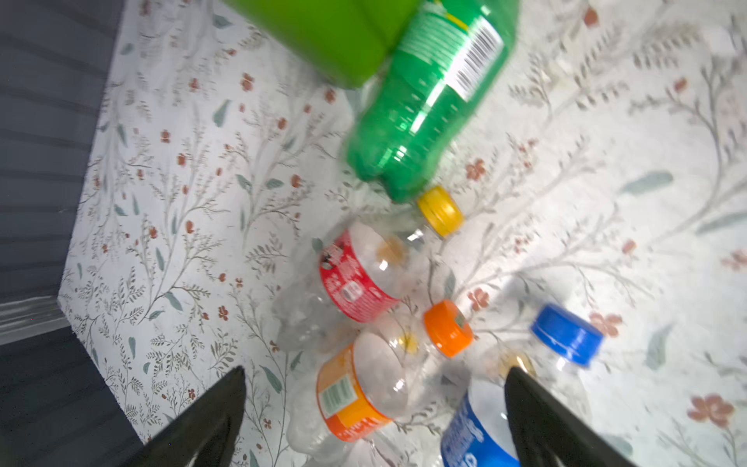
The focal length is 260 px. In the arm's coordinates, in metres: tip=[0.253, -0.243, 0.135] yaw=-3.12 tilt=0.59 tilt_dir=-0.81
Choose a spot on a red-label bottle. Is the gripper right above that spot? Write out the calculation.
Red-label bottle: at (352, 278)
Where the gripper would land: (424, 310)
Error right in the image ≈ -0.040 m
Error up in the image ≈ 0.022 m
Image right, in the arm's axes = (cos(yaw), sin(yaw)) = (cos(-3.12), sin(-3.12)) = (-1.000, -0.022)
Image up, in the arm's axes = (-sin(yaw), cos(yaw)) = (0.022, -1.000)
Move = error right × image right + error up × image up = -0.040 × (-1.000, -0.022) + 0.022 × (0.022, -1.000) = (0.040, -0.021) m
Target = tip + move = (0.253, -0.243) + (0.040, -0.021) = (0.293, -0.264) m
Distance to move = √(0.040² + (-0.021)²) = 0.045 m
Lined up (within 0.02 m)? 0.045 ≥ 0.02, so no
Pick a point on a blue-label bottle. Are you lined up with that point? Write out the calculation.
Blue-label bottle: at (472, 428)
Where the gripper would land: (424, 310)
Error right in the image ≈ 0.031 m
Error up in the image ≈ -0.057 m
Image right, in the arm's axes = (cos(yaw), sin(yaw)) = (cos(-3.12), sin(-3.12)) = (-1.000, -0.022)
Image up, in the arm's axes = (-sin(yaw), cos(yaw)) = (0.022, -1.000)
Move = error right × image right + error up × image up = 0.031 × (-1.000, -0.022) + (-0.057) × (0.022, -1.000) = (-0.032, 0.056) m
Target = tip + move = (0.253, -0.243) + (-0.032, 0.056) = (0.221, -0.187) m
Distance to move = √((-0.032)² + 0.056²) = 0.064 m
Lined up (within 0.02 m)? 0.064 ≥ 0.02, so no
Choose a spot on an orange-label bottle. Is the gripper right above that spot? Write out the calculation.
Orange-label bottle: at (348, 400)
Where the gripper would land: (424, 310)
Error right in the image ≈ -0.046 m
Error up in the image ≈ -0.055 m
Image right, in the arm's axes = (cos(yaw), sin(yaw)) = (cos(-3.12), sin(-3.12)) = (-1.000, -0.022)
Image up, in the arm's axes = (-sin(yaw), cos(yaw)) = (0.022, -1.000)
Move = error right × image right + error up × image up = -0.046 × (-1.000, -0.022) + (-0.055) × (0.022, -1.000) = (0.045, 0.056) m
Target = tip + move = (0.253, -0.243) + (0.045, 0.056) = (0.298, -0.187) m
Distance to move = √(0.045² + 0.056²) = 0.072 m
Lined up (within 0.02 m)? 0.072 ≥ 0.02, so no
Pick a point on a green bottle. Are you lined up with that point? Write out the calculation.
Green bottle: at (428, 101)
Where the gripper would land: (424, 310)
Error right in the image ≈ 0.008 m
Error up in the image ≈ 0.116 m
Image right, in the arm's axes = (cos(yaw), sin(yaw)) = (cos(-3.12), sin(-3.12)) = (-1.000, -0.022)
Image up, in the arm's axes = (-sin(yaw), cos(yaw)) = (0.022, -1.000)
Move = error right × image right + error up × image up = 0.008 × (-1.000, -0.022) + 0.116 × (0.022, -1.000) = (-0.005, -0.116) m
Target = tip + move = (0.253, -0.243) + (-0.005, -0.116) = (0.248, -0.359) m
Distance to move = √((-0.005)² + (-0.116)²) = 0.116 m
Lined up (within 0.02 m)? 0.116 ≥ 0.02, so no
